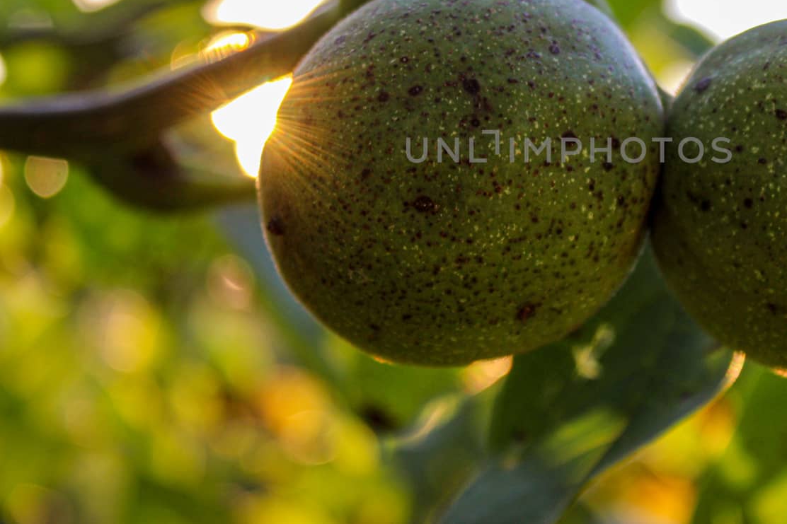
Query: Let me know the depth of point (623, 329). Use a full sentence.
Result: The camera is separated from point (623, 329) by 8.8 inches.
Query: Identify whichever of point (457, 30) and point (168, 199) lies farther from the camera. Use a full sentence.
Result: Depth comparison of point (457, 30) and point (168, 199): the farther is point (168, 199).
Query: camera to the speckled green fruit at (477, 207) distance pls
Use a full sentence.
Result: Relative to the camera, the speckled green fruit at (477, 207) sits at a depth of 6.8 inches.
